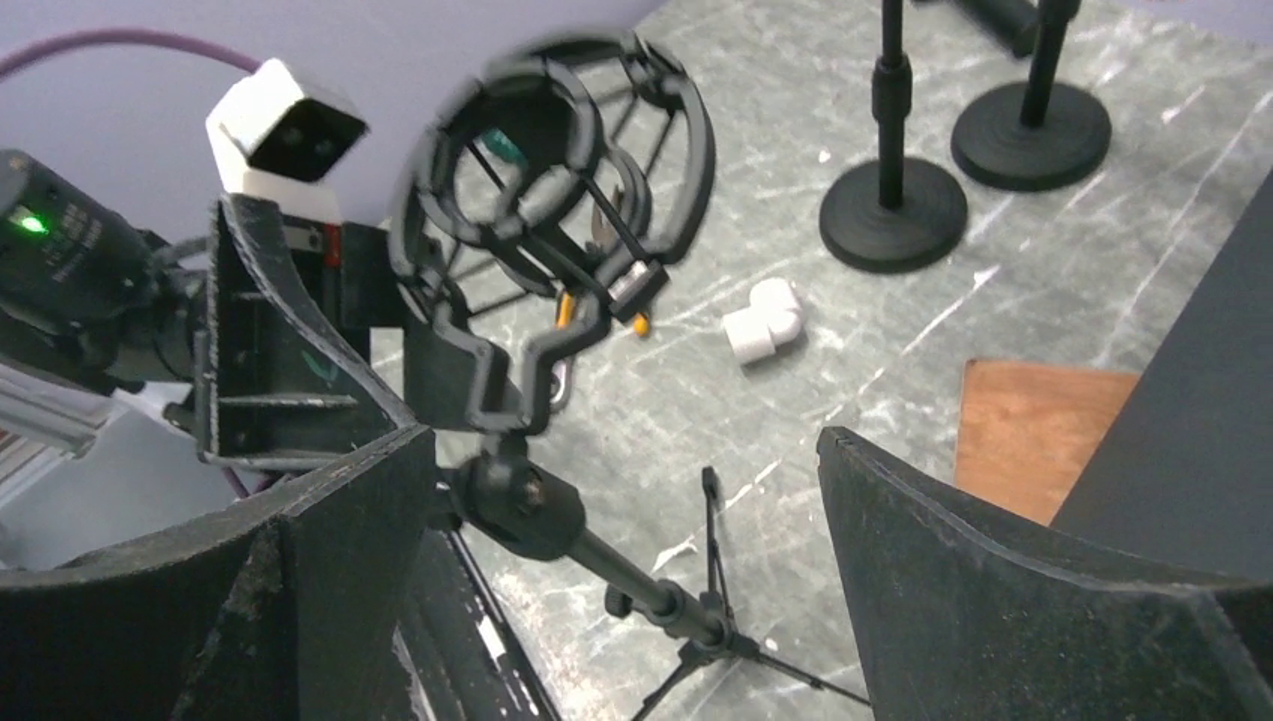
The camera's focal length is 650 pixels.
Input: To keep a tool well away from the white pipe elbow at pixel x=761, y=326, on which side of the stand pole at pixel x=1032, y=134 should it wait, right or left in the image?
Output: Right
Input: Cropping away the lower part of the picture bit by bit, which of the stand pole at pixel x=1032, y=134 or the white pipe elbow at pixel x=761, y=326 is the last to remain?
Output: The stand pole
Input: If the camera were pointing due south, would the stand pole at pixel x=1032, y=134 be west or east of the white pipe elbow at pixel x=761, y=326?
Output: West
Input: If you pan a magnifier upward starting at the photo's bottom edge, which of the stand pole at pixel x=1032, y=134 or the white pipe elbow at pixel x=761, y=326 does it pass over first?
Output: The white pipe elbow
